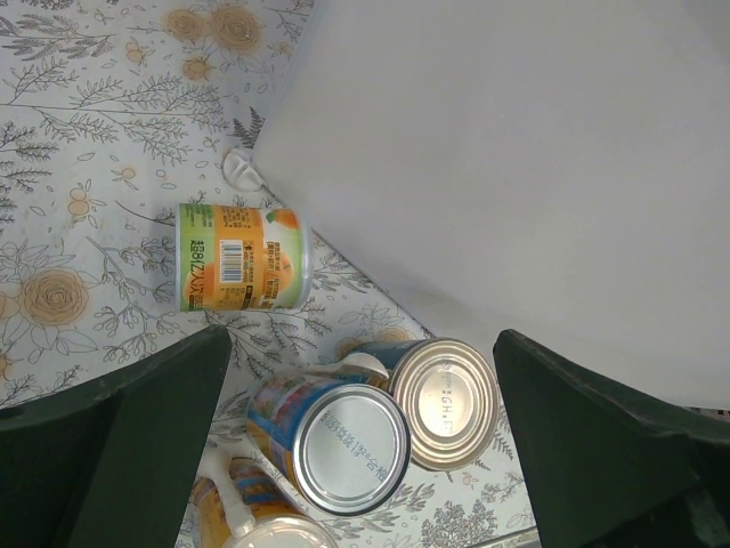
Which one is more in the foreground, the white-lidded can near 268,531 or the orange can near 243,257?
Between the orange can near 243,257 and the white-lidded can near 268,531, the nearer to the camera turns out to be the white-lidded can.
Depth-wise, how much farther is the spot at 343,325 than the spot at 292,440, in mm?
From the viewpoint, the spot at 343,325 is farther than the spot at 292,440 by approximately 170 mm.
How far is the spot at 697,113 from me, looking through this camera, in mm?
The distance between the lens and the spot at 697,113 is 139 mm.
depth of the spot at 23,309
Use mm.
The camera is separated from the spot at 23,309 by 289 mm.
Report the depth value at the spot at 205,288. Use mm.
The depth at the spot at 205,288 is 277 mm.
